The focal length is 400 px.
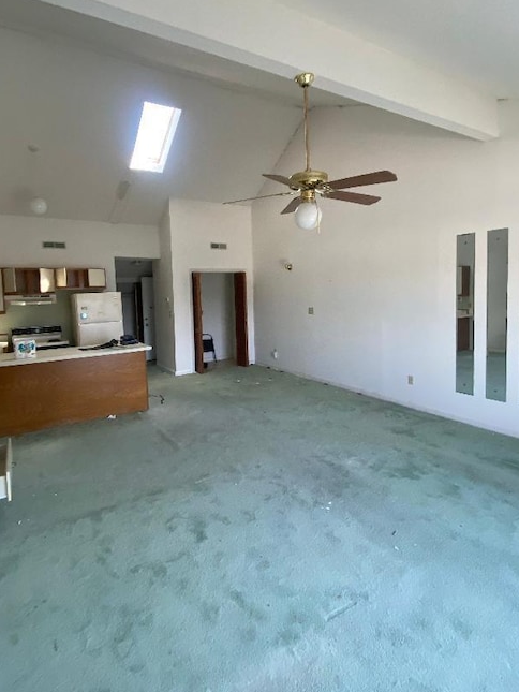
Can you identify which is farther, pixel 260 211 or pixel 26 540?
pixel 260 211

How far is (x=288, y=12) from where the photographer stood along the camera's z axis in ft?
7.34

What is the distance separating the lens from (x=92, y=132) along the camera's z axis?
5.00m

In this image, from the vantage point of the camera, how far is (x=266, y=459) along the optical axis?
3788 mm

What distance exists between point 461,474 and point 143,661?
273 cm

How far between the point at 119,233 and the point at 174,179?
156 centimetres

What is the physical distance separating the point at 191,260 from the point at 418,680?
21.3ft

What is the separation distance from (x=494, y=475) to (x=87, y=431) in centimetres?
406

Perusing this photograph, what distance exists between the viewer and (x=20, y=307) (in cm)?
657

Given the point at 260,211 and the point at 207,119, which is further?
the point at 260,211

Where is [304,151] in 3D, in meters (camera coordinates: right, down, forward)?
(0.71, -3.16, 6.22)

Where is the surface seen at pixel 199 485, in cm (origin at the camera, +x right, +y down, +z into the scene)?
(-50, 112, 330)

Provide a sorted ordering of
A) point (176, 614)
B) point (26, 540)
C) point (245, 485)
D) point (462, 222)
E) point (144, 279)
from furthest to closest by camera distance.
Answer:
point (144, 279)
point (462, 222)
point (245, 485)
point (26, 540)
point (176, 614)

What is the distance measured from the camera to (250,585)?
222cm

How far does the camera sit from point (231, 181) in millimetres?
6834

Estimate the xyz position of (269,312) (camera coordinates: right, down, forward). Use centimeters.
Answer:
(17, -67, 757)

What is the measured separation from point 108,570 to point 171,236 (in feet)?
18.6

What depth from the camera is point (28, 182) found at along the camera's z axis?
18.4 ft

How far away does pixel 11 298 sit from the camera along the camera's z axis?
19.8 feet

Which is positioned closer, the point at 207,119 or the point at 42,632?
the point at 42,632

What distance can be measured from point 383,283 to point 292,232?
2098mm

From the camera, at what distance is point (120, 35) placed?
11.4ft

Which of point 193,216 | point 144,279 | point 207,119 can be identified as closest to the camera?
point 207,119
